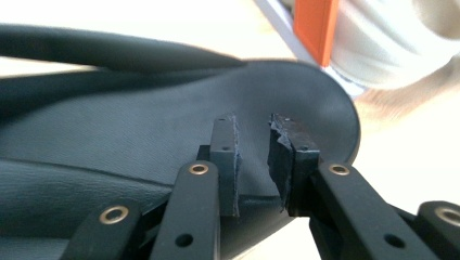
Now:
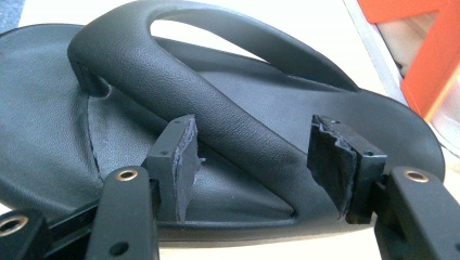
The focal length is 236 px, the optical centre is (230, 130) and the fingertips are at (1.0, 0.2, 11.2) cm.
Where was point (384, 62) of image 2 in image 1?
[272, 8]
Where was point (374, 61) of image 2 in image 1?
[263, 10]
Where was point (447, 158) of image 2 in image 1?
[355, 95]
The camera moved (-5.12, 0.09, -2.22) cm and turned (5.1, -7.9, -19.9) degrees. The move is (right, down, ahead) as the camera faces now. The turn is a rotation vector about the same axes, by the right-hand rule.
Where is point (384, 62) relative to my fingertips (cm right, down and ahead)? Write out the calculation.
Same point in image 1: (272, 8)
Lens distortion: small
Corrected for the turn = (272, 8) rotated by (-5.1, 7.9, 19.9) degrees = (340, 55)
Parallax in x = 340 - 384 = -44 px
Pixels from centre = 340 - 230 = 110 px
Depth = (focal length * move right - pixels from centre * move ahead) / parallax = (236 * (-5.12) - 110 * (-2.22)) / (-44) = (-1208.32 - (-244.2)) / (-44) = -964.12 / (-44) = 21.9 cm
Right of the camera ≈ 14.4 cm
Down from the camera ≈ -6.4 cm
Offset = (right, down, depth) - fingertips = (14.4, -6.4, 21.9) - (1.0, 0.2, 11.2) = (13.4, -6.6, 10.7) cm
Between the fingers? no
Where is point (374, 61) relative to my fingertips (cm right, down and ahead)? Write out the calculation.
Same point in image 1: (263, 10)
Lens distortion: small
Corrected for the turn = (263, 10) rotated by (-5.1, 7.9, 19.9) degrees = (330, 55)
Parallax in x = 330 - 374 = -44 px
Pixels from centre = 330 - 230 = 100 px
Depth = (focal length * move right - pixels from centre * move ahead) / parallax = (236 * (-5.12) - 100 * (-2.22)) / (-44) = (-1208.32 - (-222)) / (-44) = -986.32 / (-44) = 22.4 cm
Right of the camera ≈ 13.8 cm
Down from the camera ≈ -6.6 cm
Offset = (right, down, depth) - fingertips = (13.8, -6.6, 22.4) - (1.0, 0.2, 11.2) = (12.8, -6.8, 11.2) cm
Between the fingers? no
